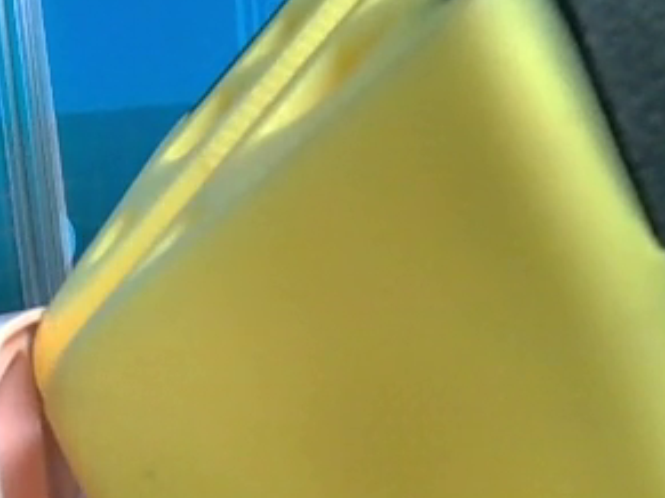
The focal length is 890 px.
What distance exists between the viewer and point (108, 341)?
0.053 m

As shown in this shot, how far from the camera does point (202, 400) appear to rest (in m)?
0.052

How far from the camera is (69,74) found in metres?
0.820

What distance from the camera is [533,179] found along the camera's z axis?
0.043 meters

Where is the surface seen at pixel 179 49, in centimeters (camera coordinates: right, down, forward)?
(-13.5, -17.5, 78.0)

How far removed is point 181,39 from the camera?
778 mm

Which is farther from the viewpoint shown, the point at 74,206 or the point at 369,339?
the point at 74,206

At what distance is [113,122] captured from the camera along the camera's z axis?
814 mm

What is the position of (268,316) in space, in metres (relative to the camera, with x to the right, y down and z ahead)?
(-0.004, 0.004, 0.049)

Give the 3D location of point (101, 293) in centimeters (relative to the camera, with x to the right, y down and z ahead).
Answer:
(-1.7, 0.3, 6.3)

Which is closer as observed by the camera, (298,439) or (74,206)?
(298,439)

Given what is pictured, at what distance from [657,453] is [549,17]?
22 millimetres

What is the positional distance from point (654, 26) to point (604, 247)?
1.0cm

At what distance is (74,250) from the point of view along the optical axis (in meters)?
0.850

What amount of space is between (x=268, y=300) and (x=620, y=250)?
18 millimetres

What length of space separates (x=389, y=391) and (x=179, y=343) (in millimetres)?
12

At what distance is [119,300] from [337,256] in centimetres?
1.5

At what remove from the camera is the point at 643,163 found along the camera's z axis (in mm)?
44

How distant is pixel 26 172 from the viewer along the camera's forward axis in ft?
2.701
